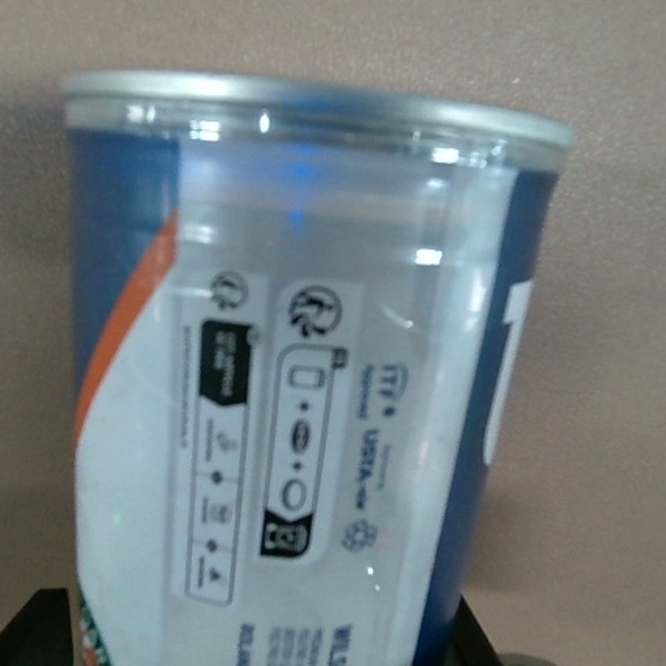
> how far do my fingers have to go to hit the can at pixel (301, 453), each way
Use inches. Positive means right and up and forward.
[+0.5, +2.3, -3.1]
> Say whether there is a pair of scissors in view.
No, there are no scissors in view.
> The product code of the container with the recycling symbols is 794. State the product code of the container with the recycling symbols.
794
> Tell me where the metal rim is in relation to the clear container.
On the container's end
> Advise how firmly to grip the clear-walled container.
Grip it gently around the sides so the clear plastic wall doesn't buckle.
